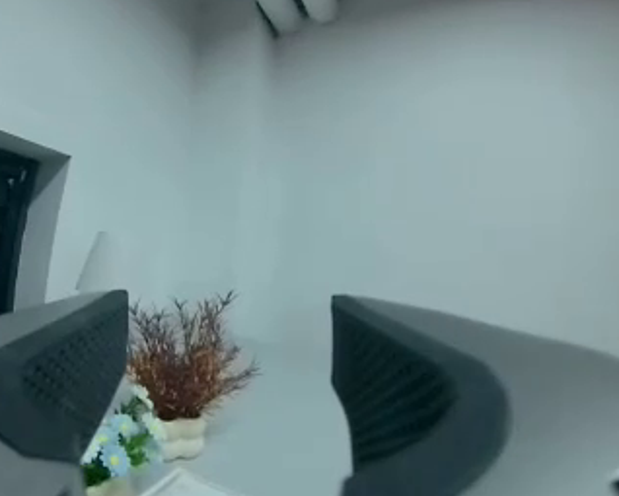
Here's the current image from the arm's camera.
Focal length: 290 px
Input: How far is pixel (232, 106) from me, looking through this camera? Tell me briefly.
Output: From where the picture was taken, pixel (232, 106) is about 1243 millimetres away.
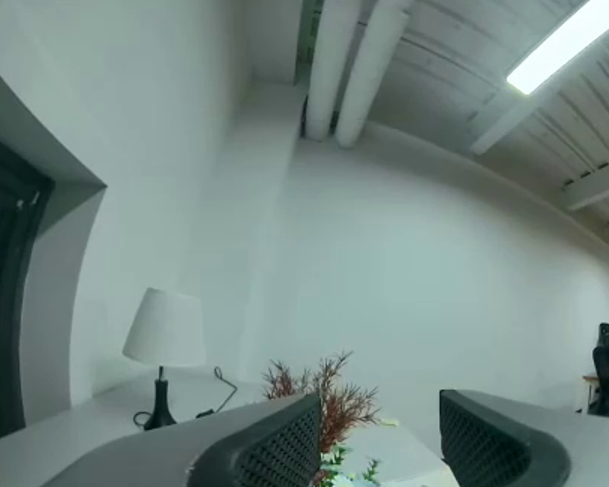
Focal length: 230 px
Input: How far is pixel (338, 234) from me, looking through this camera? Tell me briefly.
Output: From where the picture was taken, pixel (338, 234) is about 1430 millimetres away.
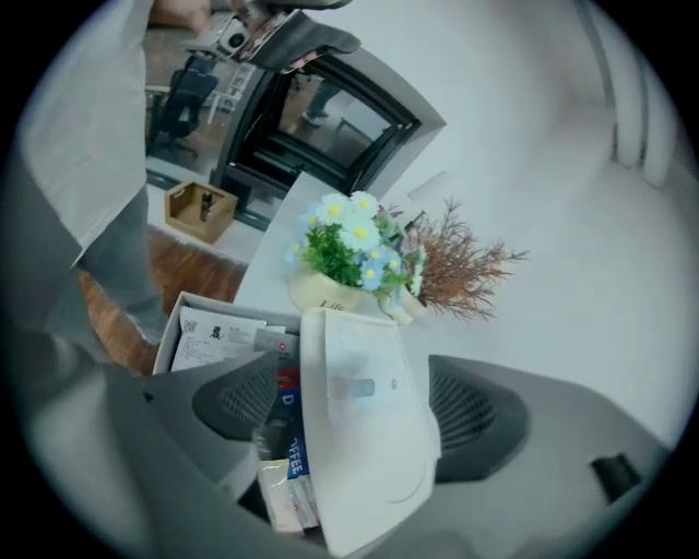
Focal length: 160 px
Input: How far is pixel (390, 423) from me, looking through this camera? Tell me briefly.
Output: From where the picture was taken, pixel (390, 423) is about 133 millimetres away.
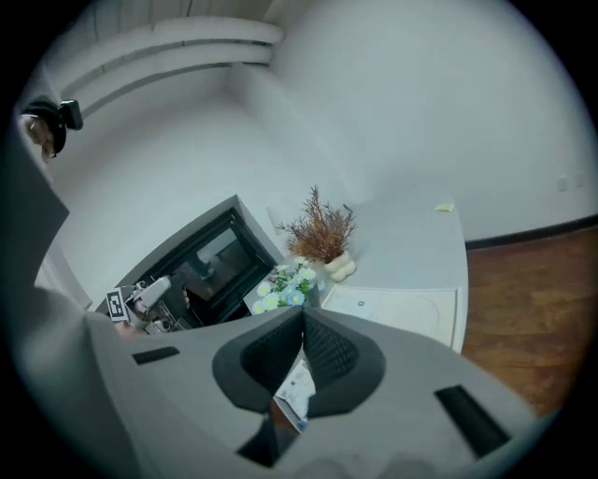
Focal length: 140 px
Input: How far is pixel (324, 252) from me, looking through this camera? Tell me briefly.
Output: From where the picture was taken, pixel (324, 252) is about 395 millimetres away.
